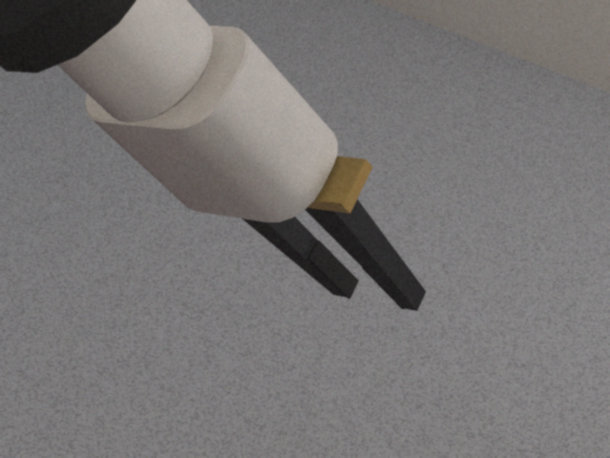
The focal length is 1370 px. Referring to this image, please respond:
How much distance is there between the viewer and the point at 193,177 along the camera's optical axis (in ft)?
1.555

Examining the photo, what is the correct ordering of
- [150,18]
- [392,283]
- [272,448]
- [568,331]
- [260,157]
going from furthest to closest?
[568,331], [272,448], [392,283], [260,157], [150,18]

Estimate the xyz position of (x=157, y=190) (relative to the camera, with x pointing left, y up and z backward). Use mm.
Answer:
(302, 79, -2802)

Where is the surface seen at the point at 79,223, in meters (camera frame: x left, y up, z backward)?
(0.442, 0.010, -2.684)

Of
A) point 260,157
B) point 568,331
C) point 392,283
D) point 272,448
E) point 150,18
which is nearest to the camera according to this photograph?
point 150,18

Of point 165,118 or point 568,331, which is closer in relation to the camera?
point 165,118

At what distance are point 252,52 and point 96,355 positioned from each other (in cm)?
194.1

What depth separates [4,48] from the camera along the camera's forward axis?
15.96 inches

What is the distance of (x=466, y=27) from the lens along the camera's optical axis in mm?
3481

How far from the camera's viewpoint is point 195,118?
437 mm

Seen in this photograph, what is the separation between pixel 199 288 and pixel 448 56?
1.168m

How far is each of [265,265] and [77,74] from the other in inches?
84.88

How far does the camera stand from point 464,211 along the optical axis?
2.778m

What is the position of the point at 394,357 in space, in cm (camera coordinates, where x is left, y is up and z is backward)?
(-15.4, -22.1, -236.3)

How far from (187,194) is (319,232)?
2.200 meters

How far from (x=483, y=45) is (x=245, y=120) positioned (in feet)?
10.109

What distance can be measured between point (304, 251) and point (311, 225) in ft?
7.096

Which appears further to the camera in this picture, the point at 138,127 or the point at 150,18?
the point at 138,127

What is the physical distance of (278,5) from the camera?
142.60 inches

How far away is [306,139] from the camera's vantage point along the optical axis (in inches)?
18.35

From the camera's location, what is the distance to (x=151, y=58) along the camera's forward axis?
42.9 cm

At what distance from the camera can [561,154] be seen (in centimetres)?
299.6

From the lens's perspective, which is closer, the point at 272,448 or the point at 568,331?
the point at 272,448
